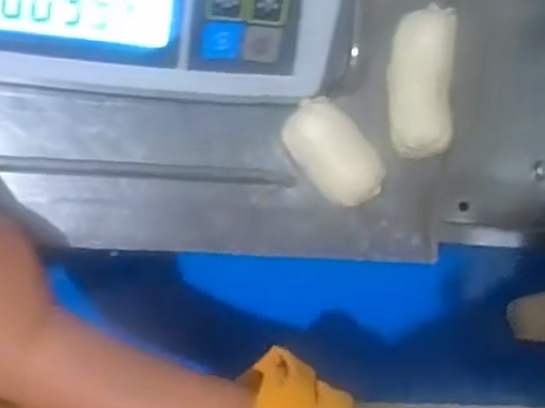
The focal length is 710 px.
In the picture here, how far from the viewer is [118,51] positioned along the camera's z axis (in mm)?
397

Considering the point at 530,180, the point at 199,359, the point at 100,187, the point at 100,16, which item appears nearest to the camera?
the point at 100,16

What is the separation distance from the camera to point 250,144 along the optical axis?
1.434ft

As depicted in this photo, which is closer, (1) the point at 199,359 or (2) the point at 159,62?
(2) the point at 159,62

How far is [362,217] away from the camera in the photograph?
45.2 centimetres

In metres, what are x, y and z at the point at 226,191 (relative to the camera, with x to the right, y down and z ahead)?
(-0.029, -0.008, 0.442)

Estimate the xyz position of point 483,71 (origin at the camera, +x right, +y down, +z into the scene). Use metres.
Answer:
(0.229, -0.144, 0.799)

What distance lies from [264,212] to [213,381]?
0.378 ft

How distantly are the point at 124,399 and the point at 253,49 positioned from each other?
204 millimetres

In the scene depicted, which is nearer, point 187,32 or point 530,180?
point 187,32

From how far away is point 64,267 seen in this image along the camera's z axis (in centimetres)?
57.6

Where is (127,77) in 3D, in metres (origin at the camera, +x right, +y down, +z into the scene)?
(-0.084, -0.073, 0.404)

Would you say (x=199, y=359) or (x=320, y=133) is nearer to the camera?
(x=320, y=133)

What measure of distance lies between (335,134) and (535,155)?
1.296ft

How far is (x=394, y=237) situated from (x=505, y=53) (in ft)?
1.333

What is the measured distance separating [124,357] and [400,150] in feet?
0.688

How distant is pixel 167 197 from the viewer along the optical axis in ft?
1.432

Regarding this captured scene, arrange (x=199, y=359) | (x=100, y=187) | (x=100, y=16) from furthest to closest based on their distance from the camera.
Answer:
(x=199, y=359) → (x=100, y=187) → (x=100, y=16)

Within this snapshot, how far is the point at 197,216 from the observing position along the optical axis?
0.440 metres

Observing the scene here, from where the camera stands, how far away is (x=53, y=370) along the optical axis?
36.2 cm

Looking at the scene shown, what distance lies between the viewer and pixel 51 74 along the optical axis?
1.294 feet

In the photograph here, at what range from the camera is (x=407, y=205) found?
1.517ft

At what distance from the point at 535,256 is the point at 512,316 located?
11.1 centimetres
